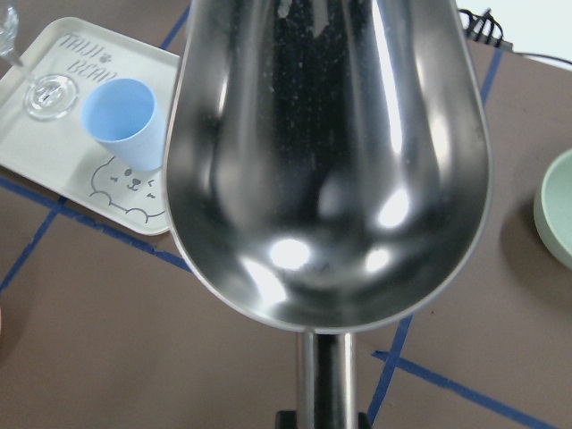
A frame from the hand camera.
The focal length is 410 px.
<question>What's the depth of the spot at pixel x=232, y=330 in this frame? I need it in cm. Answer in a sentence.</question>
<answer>The camera sees the spot at pixel x=232, y=330 at a depth of 41cm.</answer>
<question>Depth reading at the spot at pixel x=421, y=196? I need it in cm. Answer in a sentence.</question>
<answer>The depth of the spot at pixel x=421, y=196 is 16cm.</answer>
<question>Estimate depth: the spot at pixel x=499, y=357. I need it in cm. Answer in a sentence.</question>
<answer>The z-distance from the camera to the spot at pixel x=499, y=357 is 39cm.</answer>
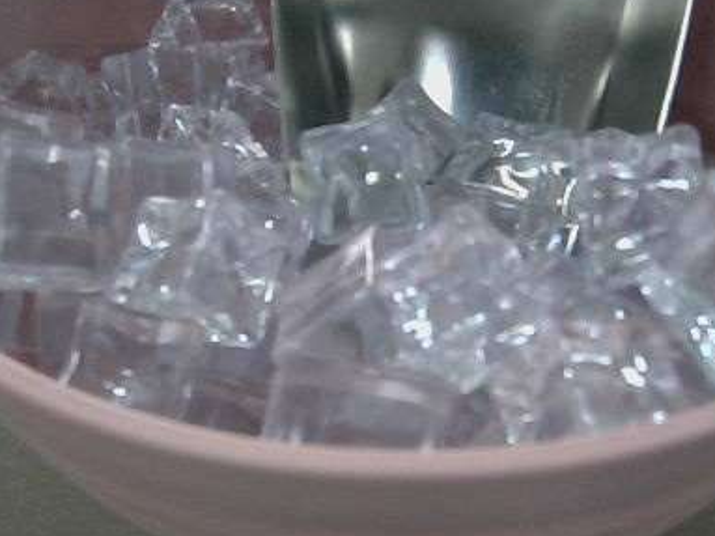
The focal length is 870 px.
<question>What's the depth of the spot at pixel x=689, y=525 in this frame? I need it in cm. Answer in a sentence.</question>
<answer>The camera sees the spot at pixel x=689, y=525 at a depth of 22cm.</answer>
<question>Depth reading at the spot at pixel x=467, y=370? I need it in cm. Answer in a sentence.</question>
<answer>The depth of the spot at pixel x=467, y=370 is 13cm.</answer>
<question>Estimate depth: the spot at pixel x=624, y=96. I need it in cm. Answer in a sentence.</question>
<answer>The z-distance from the camera to the spot at pixel x=624, y=96 is 20cm.</answer>
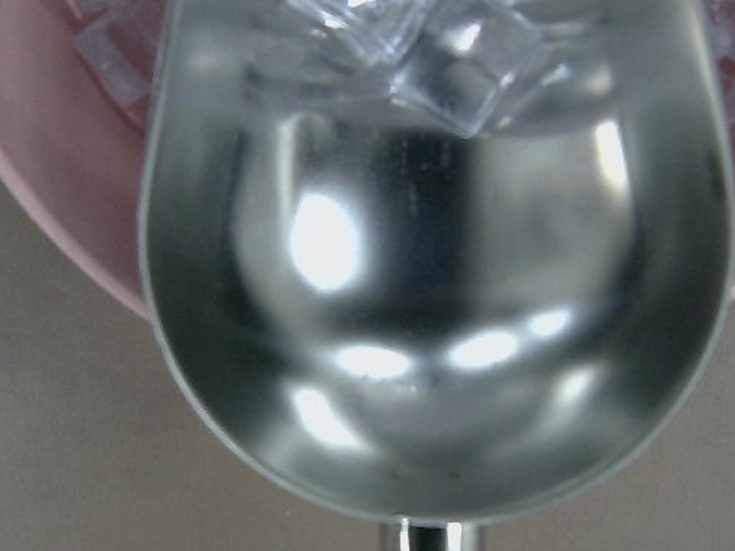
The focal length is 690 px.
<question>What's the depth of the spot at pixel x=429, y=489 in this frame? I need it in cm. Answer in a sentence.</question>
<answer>The camera sees the spot at pixel x=429, y=489 at a depth of 12cm.</answer>
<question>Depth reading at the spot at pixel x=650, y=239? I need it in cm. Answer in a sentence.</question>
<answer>The depth of the spot at pixel x=650, y=239 is 13cm.</answer>
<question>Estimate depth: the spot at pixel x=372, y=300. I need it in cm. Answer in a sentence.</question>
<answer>The z-distance from the camera to the spot at pixel x=372, y=300 is 13cm.</answer>
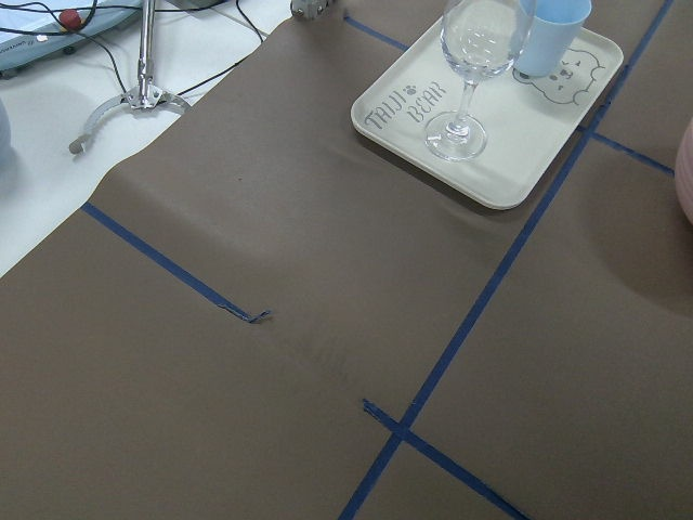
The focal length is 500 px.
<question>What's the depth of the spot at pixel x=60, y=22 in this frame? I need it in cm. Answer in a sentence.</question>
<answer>The camera sees the spot at pixel x=60, y=22 at a depth of 76cm.</answer>
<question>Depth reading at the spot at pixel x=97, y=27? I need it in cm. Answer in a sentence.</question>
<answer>The depth of the spot at pixel x=97, y=27 is 77cm.</answer>
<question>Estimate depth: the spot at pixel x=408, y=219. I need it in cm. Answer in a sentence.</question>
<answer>The z-distance from the camera to the spot at pixel x=408, y=219 is 52cm.</answer>
